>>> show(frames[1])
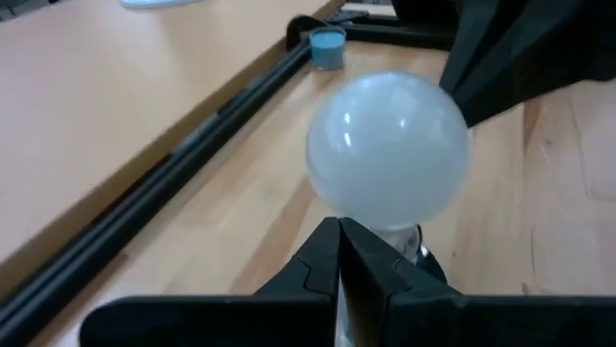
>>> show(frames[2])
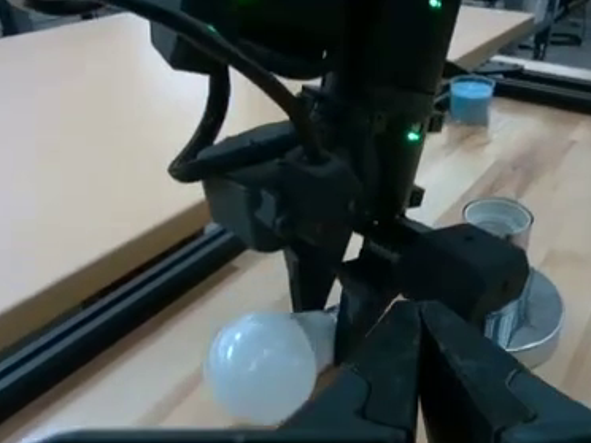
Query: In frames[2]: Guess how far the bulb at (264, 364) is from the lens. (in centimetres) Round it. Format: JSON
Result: {"result_cm": 24}
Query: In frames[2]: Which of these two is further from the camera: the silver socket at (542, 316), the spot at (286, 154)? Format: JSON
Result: {"result": "silver socket at (542, 316)"}
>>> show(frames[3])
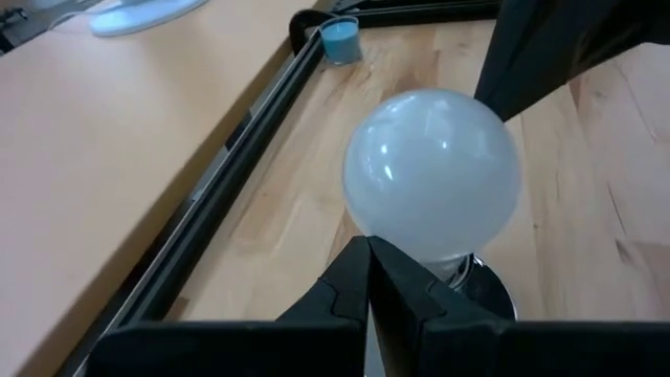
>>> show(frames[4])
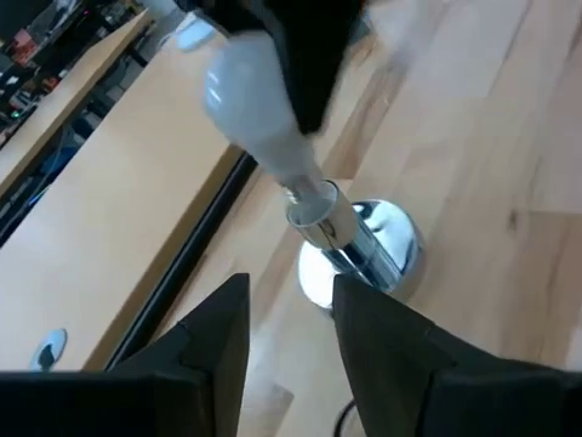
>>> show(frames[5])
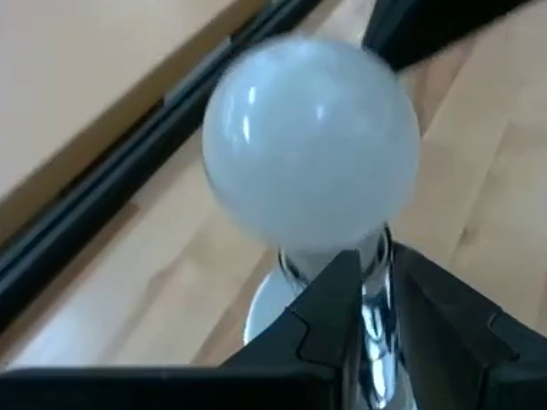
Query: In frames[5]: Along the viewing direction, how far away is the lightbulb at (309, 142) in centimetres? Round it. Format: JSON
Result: {"result_cm": 10}
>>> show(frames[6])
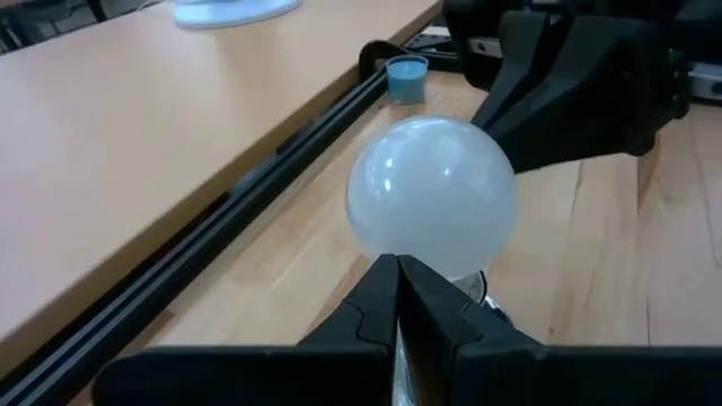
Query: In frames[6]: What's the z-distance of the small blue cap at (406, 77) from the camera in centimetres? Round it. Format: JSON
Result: {"result_cm": 44}
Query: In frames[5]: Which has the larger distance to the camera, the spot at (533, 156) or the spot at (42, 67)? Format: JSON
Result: {"result": "spot at (42, 67)"}
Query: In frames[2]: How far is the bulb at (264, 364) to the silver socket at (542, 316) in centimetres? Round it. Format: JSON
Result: {"result_cm": 17}
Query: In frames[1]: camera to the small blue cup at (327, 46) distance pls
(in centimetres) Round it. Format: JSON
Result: {"result_cm": 43}
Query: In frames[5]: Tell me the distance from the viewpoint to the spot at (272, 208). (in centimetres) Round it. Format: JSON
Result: {"result_cm": 11}
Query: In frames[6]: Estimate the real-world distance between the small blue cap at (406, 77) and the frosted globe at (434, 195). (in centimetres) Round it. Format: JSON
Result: {"result_cm": 36}
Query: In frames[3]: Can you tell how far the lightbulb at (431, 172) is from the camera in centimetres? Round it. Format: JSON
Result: {"result_cm": 10}
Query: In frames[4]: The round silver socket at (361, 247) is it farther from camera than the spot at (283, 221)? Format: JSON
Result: {"result": false}
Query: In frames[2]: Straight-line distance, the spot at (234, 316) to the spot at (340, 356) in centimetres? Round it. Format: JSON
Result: {"result_cm": 9}
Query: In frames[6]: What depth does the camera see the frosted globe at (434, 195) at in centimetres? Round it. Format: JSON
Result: {"result_cm": 11}
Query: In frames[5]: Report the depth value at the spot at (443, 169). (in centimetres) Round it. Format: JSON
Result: {"result_cm": 27}
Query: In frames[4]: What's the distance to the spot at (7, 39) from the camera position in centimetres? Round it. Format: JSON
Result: {"result_cm": 220}
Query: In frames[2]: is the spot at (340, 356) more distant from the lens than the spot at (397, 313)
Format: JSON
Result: {"result": true}
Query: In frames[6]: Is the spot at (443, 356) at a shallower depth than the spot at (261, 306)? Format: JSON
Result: {"result": true}
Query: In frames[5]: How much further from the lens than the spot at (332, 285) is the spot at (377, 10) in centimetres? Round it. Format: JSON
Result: {"result_cm": 5}
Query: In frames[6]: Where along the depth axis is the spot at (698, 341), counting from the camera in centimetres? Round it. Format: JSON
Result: {"result_cm": 21}
